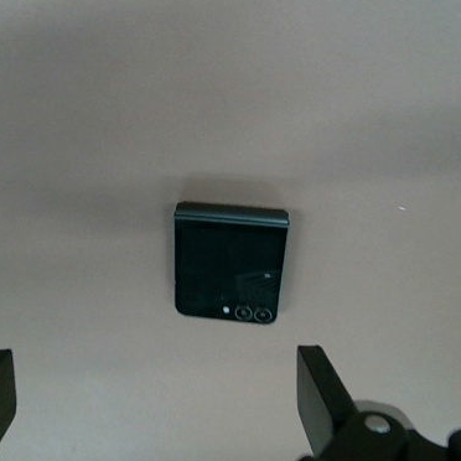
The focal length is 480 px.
**Question:** Test item: indicate whether the small black phone is located left or right of the gripper. Reply in plain English.
**Answer:** Should be right.

**Question:** Is the small black phone still farther away than 78 mm along the line the tool tip is pointing? Write 1 for yes and 0 for no.
**Answer:** 1

